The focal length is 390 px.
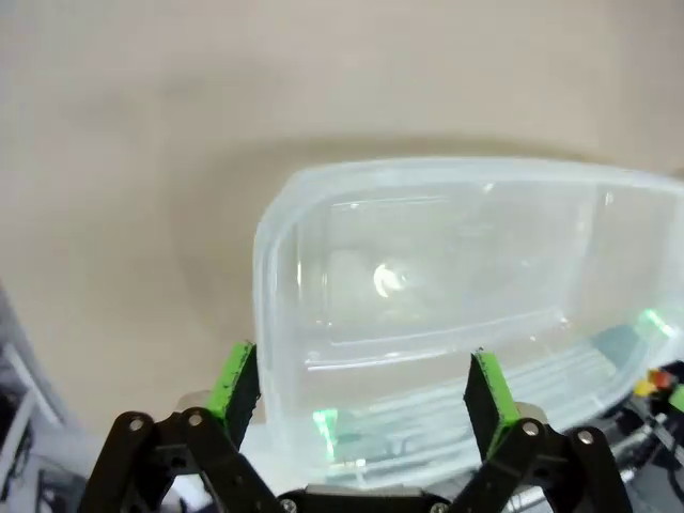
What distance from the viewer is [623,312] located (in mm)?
394

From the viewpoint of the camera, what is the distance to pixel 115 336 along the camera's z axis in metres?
0.26

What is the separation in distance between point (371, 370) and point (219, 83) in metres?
0.25

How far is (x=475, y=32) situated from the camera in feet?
0.72

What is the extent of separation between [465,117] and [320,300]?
0.17m

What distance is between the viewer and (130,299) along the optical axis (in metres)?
0.25

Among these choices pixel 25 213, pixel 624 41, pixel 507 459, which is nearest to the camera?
pixel 507 459

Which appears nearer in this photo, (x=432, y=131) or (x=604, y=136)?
(x=432, y=131)

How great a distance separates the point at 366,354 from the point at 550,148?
227mm

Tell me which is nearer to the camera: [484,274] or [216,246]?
[216,246]

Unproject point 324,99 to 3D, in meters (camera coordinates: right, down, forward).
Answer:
(-0.011, -0.098, 0.221)

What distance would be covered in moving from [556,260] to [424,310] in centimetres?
13.8

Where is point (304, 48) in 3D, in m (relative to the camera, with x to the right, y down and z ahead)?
(-0.023, -0.126, 0.205)

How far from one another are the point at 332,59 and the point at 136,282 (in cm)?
19.5

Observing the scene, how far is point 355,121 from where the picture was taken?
0.757ft

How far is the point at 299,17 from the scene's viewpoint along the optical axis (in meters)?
0.20

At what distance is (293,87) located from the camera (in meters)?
0.21

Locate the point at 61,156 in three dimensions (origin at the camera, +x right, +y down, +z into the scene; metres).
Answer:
(-0.178, -0.067, 0.193)

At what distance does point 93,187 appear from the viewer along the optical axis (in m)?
0.21

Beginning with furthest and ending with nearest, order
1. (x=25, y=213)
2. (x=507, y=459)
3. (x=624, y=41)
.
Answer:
(x=624, y=41) > (x=25, y=213) > (x=507, y=459)

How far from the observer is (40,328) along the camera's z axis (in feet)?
0.77

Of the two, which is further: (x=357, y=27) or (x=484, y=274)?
(x=484, y=274)

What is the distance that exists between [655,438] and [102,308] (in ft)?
4.29
